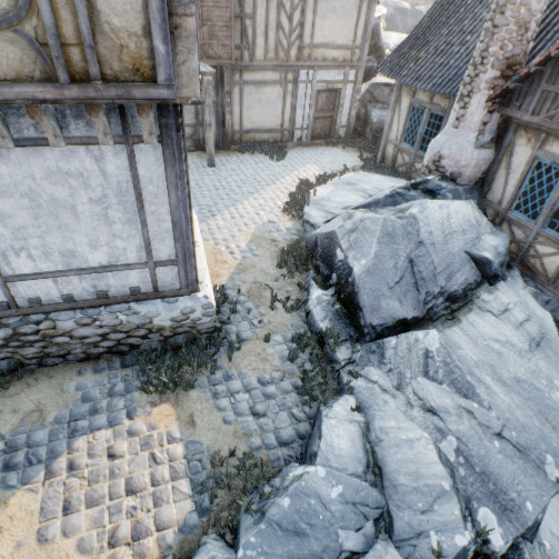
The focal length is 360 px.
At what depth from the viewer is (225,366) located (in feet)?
19.3

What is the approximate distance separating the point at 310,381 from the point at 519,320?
451 cm

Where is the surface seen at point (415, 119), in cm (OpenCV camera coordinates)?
(441, -524, 1190)

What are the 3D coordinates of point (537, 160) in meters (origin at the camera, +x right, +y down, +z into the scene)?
(5.57, -2.58, 7.98)

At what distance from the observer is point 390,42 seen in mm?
29862

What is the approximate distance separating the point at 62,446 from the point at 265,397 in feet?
9.31

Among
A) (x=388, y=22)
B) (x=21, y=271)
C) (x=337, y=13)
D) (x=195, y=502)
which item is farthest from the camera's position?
(x=388, y=22)

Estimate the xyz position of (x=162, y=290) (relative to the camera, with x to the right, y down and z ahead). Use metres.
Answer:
(-1.86, 0.18, 5.56)

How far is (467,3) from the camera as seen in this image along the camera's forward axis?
11.0 m

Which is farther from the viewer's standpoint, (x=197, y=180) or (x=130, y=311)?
(x=197, y=180)

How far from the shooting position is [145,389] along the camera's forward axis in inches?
207

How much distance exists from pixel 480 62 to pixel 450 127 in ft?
4.64

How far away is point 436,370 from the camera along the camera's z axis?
5.71m

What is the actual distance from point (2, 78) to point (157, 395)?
14.0ft

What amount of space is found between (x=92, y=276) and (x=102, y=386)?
1.74 metres

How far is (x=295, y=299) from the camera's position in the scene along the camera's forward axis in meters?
7.37

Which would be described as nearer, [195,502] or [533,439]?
[195,502]

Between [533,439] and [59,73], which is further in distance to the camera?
[533,439]

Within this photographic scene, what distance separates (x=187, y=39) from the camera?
332cm

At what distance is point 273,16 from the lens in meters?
12.4

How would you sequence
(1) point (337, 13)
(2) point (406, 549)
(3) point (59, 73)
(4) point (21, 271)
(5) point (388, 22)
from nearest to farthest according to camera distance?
1. (3) point (59, 73)
2. (2) point (406, 549)
3. (4) point (21, 271)
4. (1) point (337, 13)
5. (5) point (388, 22)

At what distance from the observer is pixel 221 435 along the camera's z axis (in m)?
4.94

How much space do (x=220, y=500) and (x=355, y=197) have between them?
28.2 feet
